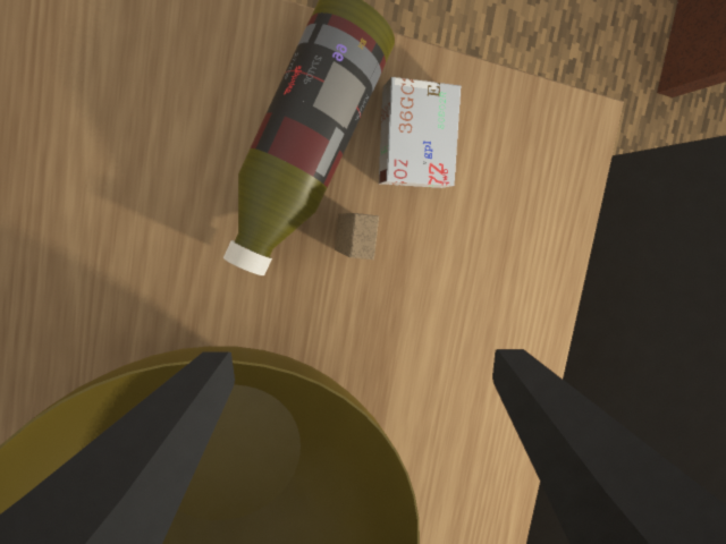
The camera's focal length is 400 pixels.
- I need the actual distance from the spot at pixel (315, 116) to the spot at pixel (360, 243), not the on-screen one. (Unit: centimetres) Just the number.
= 8.4
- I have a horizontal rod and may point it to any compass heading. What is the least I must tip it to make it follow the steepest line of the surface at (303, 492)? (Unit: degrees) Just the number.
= 43
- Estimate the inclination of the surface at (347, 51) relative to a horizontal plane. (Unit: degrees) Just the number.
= 4
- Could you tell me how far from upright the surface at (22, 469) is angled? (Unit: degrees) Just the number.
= 18
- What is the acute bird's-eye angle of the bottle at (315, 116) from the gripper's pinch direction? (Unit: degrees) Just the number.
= 63
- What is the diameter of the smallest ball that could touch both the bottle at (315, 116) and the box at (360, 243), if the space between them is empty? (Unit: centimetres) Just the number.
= 1.9
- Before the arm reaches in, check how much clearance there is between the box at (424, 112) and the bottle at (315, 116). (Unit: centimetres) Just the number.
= 0.9
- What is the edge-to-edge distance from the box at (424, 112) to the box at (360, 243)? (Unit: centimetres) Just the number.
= 3.1
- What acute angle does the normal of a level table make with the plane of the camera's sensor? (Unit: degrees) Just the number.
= 75
